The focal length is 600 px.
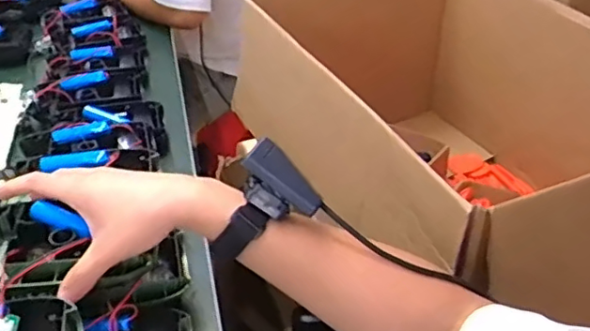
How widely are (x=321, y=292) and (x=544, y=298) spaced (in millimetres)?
274

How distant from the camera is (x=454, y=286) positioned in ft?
1.52

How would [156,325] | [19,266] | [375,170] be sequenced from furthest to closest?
[375,170] > [156,325] > [19,266]

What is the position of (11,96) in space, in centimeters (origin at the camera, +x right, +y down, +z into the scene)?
(-44.8, -11.0, 95.7)

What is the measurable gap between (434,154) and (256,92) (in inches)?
12.88

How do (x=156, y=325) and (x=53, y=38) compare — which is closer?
(x=156, y=325)

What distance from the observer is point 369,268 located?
46.3cm

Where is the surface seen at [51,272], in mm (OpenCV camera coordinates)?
(-206, 91, 512)

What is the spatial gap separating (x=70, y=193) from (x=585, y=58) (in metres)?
0.73

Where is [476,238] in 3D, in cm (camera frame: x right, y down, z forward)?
(16.3, 6.5, 52.6)

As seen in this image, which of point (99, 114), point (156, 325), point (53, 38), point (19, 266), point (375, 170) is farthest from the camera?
point (53, 38)

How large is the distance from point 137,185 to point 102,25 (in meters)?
0.71

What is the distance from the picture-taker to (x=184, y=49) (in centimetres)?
137.6

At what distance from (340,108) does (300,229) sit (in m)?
0.26

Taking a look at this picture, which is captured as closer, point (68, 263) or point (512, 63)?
point (68, 263)

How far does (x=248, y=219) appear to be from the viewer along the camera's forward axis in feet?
1.53

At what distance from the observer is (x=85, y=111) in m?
0.86

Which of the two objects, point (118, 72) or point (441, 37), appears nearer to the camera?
point (118, 72)

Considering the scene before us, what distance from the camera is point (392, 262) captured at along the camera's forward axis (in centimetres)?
46.6

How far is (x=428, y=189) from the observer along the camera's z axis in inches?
22.17

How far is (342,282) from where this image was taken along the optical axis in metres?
0.47

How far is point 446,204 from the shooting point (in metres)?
0.54

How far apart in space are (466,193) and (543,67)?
0.812 ft
